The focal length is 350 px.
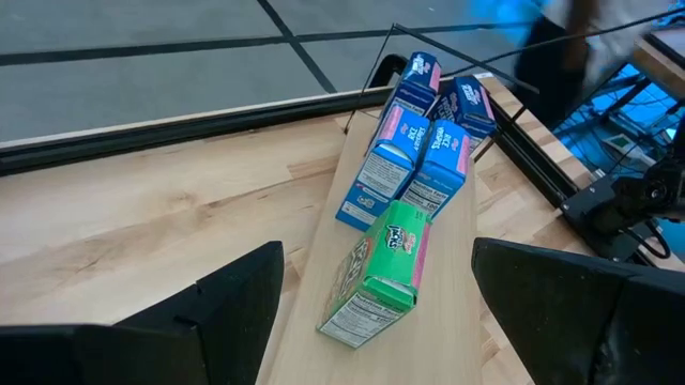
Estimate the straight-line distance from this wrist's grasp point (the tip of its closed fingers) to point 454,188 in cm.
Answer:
22.4

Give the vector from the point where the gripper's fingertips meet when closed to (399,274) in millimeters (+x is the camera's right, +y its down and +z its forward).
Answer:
(25, 32, 118)

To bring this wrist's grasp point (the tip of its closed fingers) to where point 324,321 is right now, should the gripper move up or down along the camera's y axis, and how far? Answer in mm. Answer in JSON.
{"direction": "down", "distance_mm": 89}

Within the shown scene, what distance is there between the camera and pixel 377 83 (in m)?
0.689

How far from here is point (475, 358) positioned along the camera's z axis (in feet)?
1.153

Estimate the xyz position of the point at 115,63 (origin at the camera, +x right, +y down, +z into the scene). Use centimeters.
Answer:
(-109.7, -63.1, 162.8)

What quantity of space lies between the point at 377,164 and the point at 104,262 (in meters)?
0.282

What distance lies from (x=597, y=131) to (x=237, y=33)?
8.622ft

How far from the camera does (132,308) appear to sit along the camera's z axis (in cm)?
32.3

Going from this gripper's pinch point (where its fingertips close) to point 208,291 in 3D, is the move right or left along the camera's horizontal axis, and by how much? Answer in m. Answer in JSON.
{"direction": "left", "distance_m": 0.039}

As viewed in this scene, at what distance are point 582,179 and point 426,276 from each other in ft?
1.720

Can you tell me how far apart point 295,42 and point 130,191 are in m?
2.111

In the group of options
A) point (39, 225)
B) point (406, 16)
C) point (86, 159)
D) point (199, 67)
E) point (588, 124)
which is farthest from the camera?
point (406, 16)

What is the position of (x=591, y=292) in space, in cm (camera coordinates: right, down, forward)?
(4.5, 1.8, 6.3)

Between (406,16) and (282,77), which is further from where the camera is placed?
(406,16)

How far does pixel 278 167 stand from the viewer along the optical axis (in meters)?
0.473

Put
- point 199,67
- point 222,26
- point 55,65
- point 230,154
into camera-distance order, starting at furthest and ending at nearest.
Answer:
point 222,26 → point 199,67 → point 55,65 → point 230,154

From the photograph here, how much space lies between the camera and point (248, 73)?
1.907 m

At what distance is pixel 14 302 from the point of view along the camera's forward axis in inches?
11.66

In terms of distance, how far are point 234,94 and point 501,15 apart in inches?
133.17

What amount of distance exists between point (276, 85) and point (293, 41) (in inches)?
19.86

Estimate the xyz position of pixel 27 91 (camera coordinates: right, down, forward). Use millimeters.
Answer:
(-1293, -426, 1392)

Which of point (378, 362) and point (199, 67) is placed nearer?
point (378, 362)

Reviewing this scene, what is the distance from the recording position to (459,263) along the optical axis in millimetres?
414

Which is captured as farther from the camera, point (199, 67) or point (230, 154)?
point (199, 67)

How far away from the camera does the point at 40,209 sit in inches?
13.46

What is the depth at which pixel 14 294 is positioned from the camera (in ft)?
0.980
